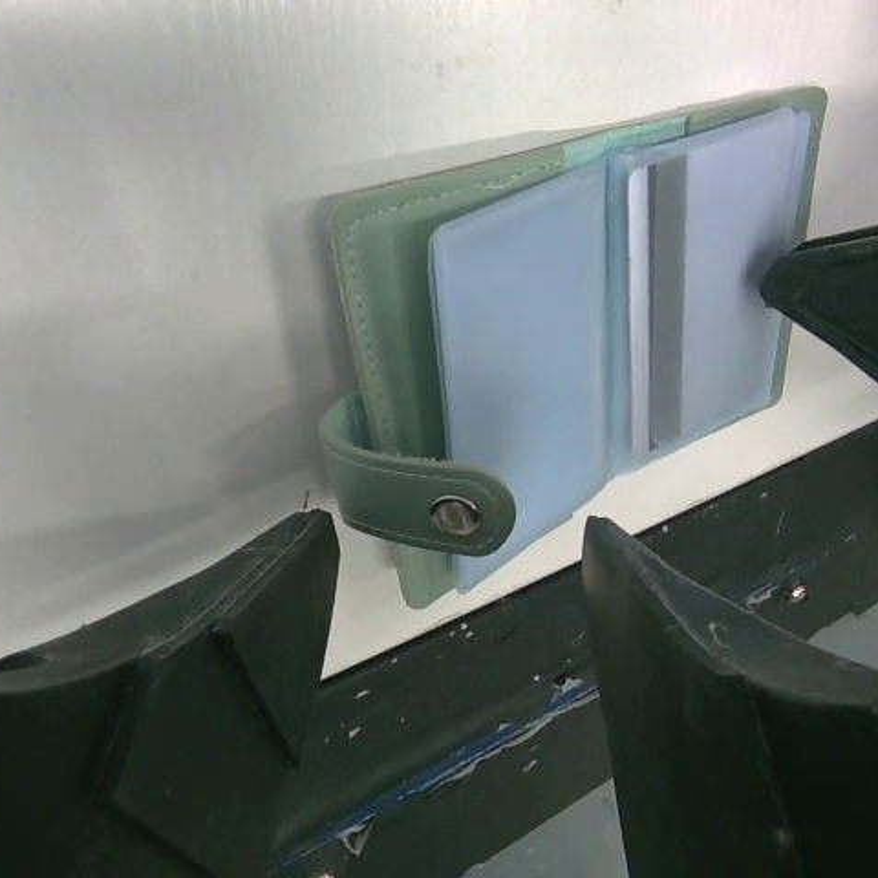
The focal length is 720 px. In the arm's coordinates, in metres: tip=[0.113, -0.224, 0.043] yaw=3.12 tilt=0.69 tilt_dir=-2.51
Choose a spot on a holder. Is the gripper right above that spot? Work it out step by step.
Holder: pixel (458, 540)
Spot straight below the gripper: (383, 456)
Gap right in the image ~ -0.010 m (measured in the arm's xy plane; from this camera angle, the point appears right of the landing spot)
Gap up in the image ~ 0.009 m (measured in the arm's xy plane; from this camera angle, the point appears below the landing spot)
Image right, in the arm's axes = (cos(yaw), sin(yaw)) = (cos(3.12), sin(3.12)) = (-1.000, 0.022)
Image up, in the arm's axes = (-sin(yaw), cos(yaw)) = (-0.022, -1.000)
Move = gap right * image right + gap up * image up = -0.010 * (-1.000, 0.022) + 0.009 * (-0.022, -1.000) = (0.010, -0.009) m
New position = tip + move = (0.113, -0.224) + (0.010, -0.009) = (0.123, -0.233) m
Distance to move = sqrt(0.010**2 + (-0.009)**2) = 0.013 m
Lined up (within 0.02 m)? 0.013 < 0.02, so yes
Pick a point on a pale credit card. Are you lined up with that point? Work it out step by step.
Pale credit card: pixel (717, 275)
Spot straight below the gripper: (383, 456)
Gap right in the image ~ 0.100 m
Gap up in the image ~ 0.032 m
Image right, in the arm's axes = (cos(yaw), sin(yaw)) = (cos(3.12), sin(3.12)) = (-1.000, 0.022)
Image up, in the arm's axes = (-sin(yaw), cos(yaw)) = (-0.022, -1.000)
Move = gap right * image right + gap up * image up = 0.100 * (-1.000, 0.022) + 0.032 * (-0.022, -1.000) = (-0.101, -0.030) m
New position = tip + move = (0.113, -0.224) + (-0.101, -0.030) = (0.012, -0.254) m
Distance to move = sqrt((-0.101)**2 + (-0.030)**2) = 0.105 m
Lined up (within 0.02 m)? 0.105 >= 0.02, so no
